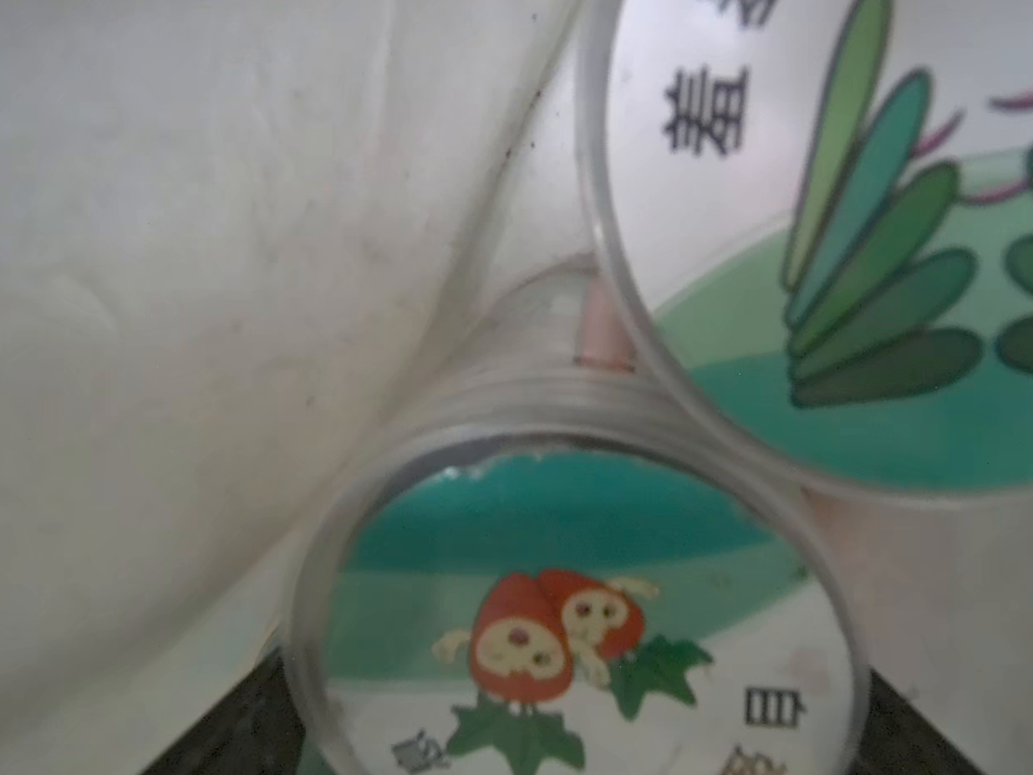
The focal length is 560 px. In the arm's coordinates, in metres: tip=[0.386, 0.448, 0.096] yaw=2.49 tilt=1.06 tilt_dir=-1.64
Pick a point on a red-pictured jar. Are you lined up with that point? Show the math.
Red-pictured jar: at (577, 644)
Spot straight below the gripper: (567, 679)
Error right in the picture ≈ 0.019 m
Error up in the picture ≈ 0.007 m
Picture right, in the arm's axes = (cos(yaw), sin(yaw)) = (cos(2.49), sin(2.49)) = (-0.795, 0.606)
Picture up, in the arm's axes = (-sin(yaw), cos(yaw)) = (-0.606, -0.795)
Move = error right * picture right + error up * picture up = 0.019 * (-0.795, 0.606) + 0.007 * (-0.606, -0.795) = (-0.019, 0.006) m
Target = tip + move = (0.386, 0.448) + (-0.019, 0.006) = (0.367, 0.454) m
Length of the move = sqrt((-0.019)^2 + 0.006^2) = 0.01992 m
Lined up (within 0.02 m)? 0.01992 < 0.02, so yes
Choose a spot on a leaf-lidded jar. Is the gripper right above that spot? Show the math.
Leaf-lidded jar: at (987, 165)
Spot straight below the gripper: (567, 679)
Error right in the picture ≈ 0.072 m
Error up in the picture ≈ 0.049 m
Picture right, in the arm's axes = (cos(yaw), sin(yaw)) = (cos(2.49), sin(2.49)) = (-0.795, 0.606)
Picture up, in the arm's axes = (-sin(yaw), cos(yaw)) = (-0.606, -0.795)
Move = error right * picture right + error up * picture up = 0.072 * (-0.795, 0.606) + 0.049 * (-0.606, -0.795) = (-0.087, 0.005) m
Target = tip + move = (0.386, 0.448) + (-0.087, 0.005) = (0.299, 0.453) m
Length of the move = sqrt((-0.087)^2 + 0.005^2) = 0.087 m
Lined up (within 0.02 m)? 0.087 >= 0.02, so no
